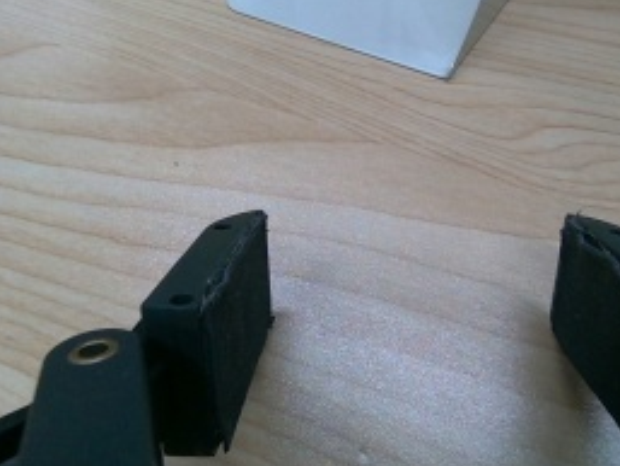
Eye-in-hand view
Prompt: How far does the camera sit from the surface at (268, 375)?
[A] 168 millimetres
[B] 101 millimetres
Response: B

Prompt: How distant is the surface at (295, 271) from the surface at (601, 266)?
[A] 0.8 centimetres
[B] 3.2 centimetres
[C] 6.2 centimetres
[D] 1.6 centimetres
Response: C

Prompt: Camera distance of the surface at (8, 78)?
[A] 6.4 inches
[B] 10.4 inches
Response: A

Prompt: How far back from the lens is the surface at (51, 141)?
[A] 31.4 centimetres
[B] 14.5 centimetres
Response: B

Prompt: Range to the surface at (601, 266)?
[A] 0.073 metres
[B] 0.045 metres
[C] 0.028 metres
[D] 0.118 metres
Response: A

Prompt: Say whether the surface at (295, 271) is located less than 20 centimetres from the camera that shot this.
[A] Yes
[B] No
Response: A

